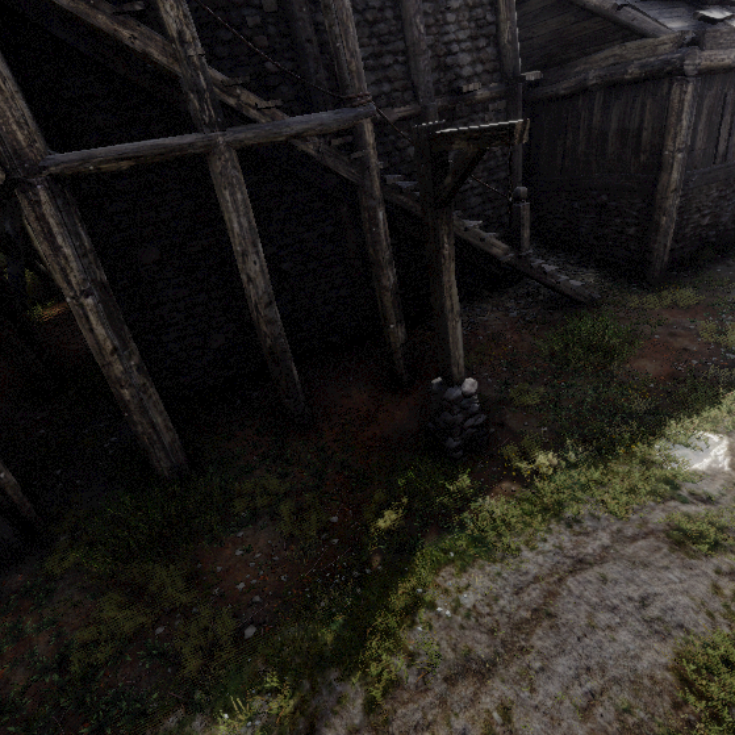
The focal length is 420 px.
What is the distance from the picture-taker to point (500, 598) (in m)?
4.61

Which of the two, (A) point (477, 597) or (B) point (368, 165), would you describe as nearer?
(A) point (477, 597)

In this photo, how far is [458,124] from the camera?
391 inches

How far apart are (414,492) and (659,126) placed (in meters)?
10.7

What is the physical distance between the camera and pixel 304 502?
6.58m

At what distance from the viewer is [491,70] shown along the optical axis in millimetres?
9868

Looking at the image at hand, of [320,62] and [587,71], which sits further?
[587,71]

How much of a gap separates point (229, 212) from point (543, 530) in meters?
6.32

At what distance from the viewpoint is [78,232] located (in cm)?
577

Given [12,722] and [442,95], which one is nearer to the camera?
[12,722]

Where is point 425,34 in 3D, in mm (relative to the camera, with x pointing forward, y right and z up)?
(8869, 1197, 6807)

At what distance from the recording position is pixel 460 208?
1077 centimetres

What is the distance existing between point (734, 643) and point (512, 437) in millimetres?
3737

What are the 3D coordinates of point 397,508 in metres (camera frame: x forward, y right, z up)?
(6.13, 0.45, -2.09)

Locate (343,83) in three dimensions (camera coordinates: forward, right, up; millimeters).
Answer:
(6652, -359, 4361)

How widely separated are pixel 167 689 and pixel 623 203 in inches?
551

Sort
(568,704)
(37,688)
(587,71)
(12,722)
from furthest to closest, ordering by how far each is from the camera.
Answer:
(587,71) > (37,688) > (12,722) > (568,704)

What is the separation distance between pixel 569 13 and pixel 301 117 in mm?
9969

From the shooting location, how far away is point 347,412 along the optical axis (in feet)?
28.1

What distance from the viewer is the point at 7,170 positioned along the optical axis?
17.1 feet

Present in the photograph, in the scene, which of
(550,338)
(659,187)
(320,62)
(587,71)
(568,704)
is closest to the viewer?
(568,704)

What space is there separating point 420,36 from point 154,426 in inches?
360

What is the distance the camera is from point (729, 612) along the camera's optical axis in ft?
13.7
